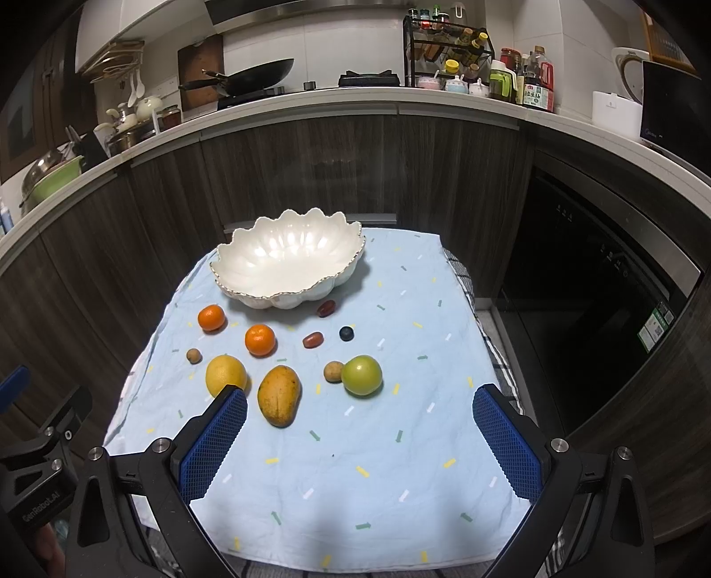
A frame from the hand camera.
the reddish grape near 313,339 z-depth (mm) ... 379
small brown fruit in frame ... Y
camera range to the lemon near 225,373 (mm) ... 293
